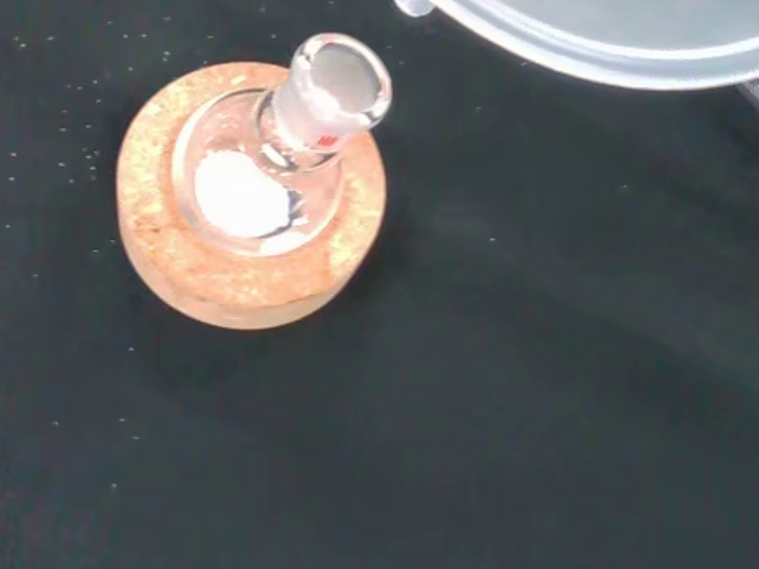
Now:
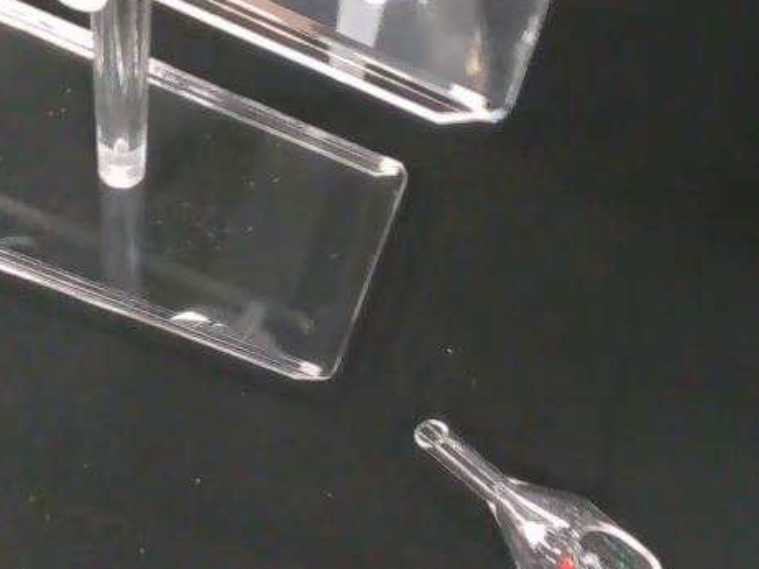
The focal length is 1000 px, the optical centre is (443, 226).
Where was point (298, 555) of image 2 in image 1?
[605, 140]
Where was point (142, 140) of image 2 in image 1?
out of view
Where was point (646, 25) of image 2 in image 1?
out of view
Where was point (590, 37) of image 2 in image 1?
out of view
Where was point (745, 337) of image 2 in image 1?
out of view
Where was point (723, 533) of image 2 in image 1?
out of view
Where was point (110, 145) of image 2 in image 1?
out of view
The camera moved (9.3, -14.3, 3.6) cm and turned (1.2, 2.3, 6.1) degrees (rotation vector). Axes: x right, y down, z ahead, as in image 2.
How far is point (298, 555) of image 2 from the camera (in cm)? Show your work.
Match in image 1: (605, 140)
Lens distortion: small
With the camera's turn undone = (605, 140) rotated by (-1.2, -2.3, -6.1) degrees = (555, 147)
Disparity in y = 147 − 555 = -408 px
Pixels from centre = 147 − 226 = -79 px
Depth = (focal length × move down − pixels from centre × move ahead) ÷ disparity = (1000 × (-14.3) − (-79) × 3.6) ÷ (-408) = (-14300 − (-284.4)) ÷ (-408) = -14015.6 ÷ (-408) = 34.4 cm
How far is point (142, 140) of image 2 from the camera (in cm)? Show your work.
Match in image 1: out of view, so can't triangulate
Depth ≈ 34.9 cm
